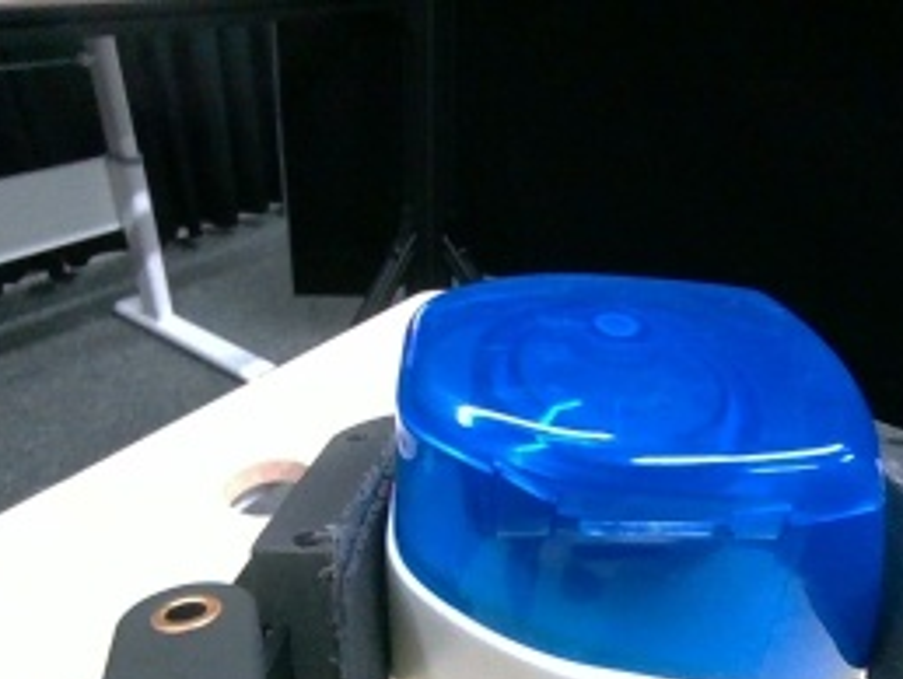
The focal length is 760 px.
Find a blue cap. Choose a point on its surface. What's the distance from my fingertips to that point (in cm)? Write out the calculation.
Where the fingertips would meet: pixel (614, 470), depth ≈ 11.4 cm
Blue cap: pixel (638, 481), depth ≈ 6.8 cm
Ahead = object depth - fingertip depth = 6.8 - 11.4 = -4.6 cm
Right of the fingertips ≈ -0.2 cm
Down from the fingertips ≈ -0.2 cm
Total distance = √(ahead² + right² + down²) = √((-4.6)² + (-0.2)² + (-0.2)²) = 4.6 cm
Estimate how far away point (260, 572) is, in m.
0.071
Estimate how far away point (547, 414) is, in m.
0.072
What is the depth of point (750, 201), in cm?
108.0
